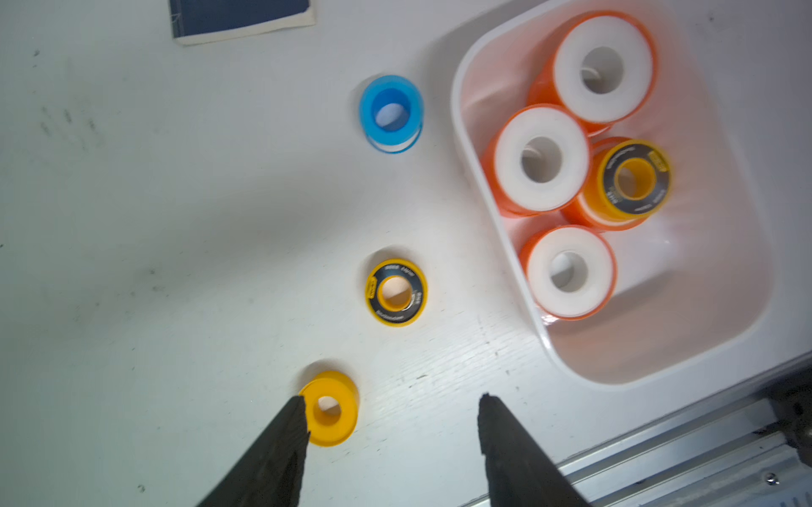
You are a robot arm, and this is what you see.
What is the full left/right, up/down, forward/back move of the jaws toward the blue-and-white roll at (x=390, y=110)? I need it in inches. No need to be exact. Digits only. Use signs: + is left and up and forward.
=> (0, 3, 9)
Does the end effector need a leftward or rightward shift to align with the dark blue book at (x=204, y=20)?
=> left
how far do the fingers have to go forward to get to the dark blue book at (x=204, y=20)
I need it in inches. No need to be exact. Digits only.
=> 10
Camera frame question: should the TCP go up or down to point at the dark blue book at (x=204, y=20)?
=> up
